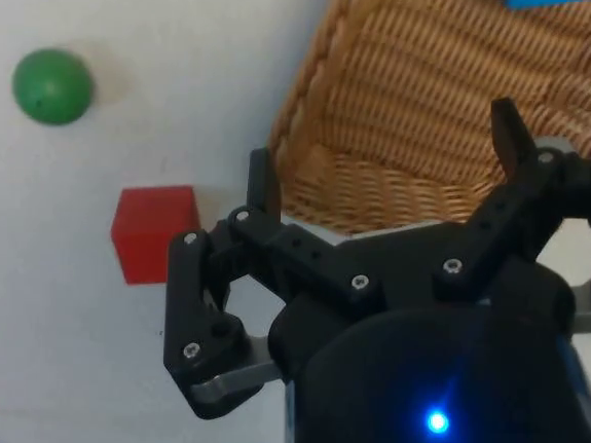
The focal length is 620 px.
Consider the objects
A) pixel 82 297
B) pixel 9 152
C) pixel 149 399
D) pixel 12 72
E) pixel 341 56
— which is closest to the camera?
pixel 341 56

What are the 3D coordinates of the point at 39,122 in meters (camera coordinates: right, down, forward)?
(-0.149, -0.057, 0.370)

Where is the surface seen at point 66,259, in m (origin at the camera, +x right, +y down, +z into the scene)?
(-0.175, 0.029, 0.483)

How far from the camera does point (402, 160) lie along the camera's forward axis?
1.370ft

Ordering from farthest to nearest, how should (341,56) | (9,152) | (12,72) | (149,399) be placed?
(149,399)
(9,152)
(12,72)
(341,56)

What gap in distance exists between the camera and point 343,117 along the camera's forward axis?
39.5cm

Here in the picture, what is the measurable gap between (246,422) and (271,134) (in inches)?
14.97

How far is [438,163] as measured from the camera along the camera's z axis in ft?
1.375

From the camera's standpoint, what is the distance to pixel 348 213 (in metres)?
0.389

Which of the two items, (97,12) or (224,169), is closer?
(97,12)

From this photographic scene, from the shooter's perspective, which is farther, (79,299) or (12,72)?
(79,299)

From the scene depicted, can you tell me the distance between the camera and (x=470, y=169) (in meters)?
0.424

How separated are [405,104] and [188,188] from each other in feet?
0.525

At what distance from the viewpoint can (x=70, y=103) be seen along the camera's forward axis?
0.359 meters

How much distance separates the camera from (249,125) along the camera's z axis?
414 millimetres

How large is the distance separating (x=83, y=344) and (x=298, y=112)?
1.059 ft

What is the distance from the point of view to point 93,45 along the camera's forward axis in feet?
1.238

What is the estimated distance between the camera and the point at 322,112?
0.392 m

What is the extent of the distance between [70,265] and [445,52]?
31.6 cm

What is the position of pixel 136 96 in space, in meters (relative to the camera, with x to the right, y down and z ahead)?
(-0.100, -0.079, 0.398)

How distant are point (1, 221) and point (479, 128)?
1.116 feet

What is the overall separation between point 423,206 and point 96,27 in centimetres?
23.2

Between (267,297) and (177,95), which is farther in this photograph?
(267,297)
